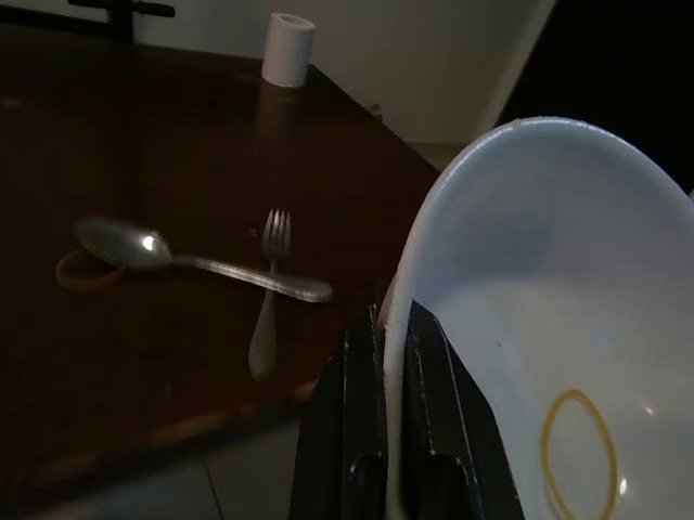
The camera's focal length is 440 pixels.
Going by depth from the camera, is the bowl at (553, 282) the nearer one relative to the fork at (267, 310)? Yes.
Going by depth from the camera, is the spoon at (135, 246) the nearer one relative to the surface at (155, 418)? No.
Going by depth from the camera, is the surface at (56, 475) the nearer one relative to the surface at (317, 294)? Yes.
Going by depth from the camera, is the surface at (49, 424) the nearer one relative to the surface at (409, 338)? No.
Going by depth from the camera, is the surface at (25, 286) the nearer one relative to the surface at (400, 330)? No.
